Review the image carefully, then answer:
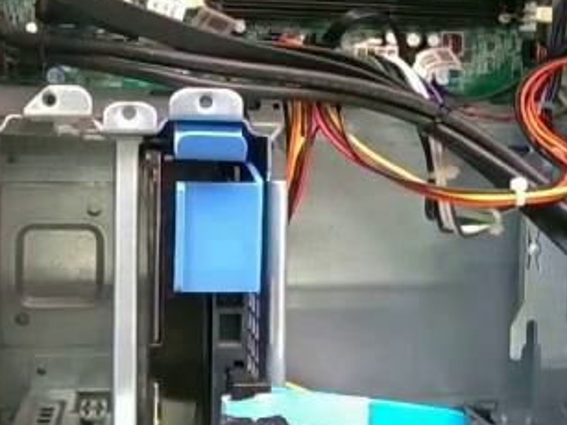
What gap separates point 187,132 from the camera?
170mm

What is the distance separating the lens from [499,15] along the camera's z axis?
331mm

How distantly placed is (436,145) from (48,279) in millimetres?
173

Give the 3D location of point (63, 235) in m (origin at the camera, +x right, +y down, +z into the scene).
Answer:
(-0.097, 0.010, 0.316)

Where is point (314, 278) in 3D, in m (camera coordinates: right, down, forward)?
(0.014, 0.030, 0.345)

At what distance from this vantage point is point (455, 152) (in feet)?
0.897

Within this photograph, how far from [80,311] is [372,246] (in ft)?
0.451

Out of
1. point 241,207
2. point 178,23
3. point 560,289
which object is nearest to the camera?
point 241,207

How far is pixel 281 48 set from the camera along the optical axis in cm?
24.7

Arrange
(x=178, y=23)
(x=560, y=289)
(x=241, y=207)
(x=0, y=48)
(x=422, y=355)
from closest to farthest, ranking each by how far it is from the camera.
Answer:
1. (x=241, y=207)
2. (x=178, y=23)
3. (x=0, y=48)
4. (x=560, y=289)
5. (x=422, y=355)

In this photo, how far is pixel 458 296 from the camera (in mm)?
362

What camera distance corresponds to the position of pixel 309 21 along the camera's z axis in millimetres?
313

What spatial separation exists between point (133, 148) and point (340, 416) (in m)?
0.079

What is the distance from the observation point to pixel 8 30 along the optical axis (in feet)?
0.866

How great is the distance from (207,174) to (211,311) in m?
0.034

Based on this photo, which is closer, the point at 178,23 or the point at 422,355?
the point at 178,23

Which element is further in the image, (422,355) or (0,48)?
(422,355)

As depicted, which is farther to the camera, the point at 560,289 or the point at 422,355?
the point at 422,355

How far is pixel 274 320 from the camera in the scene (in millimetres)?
186

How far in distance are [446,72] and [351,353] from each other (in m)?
0.136

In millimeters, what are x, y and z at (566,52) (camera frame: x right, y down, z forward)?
(124, -71, 329)

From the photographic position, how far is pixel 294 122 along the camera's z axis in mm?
260

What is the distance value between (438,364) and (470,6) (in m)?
0.168
